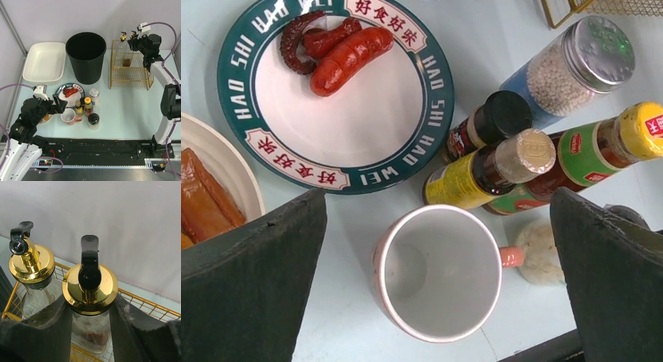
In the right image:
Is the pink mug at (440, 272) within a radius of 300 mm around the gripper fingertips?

Yes

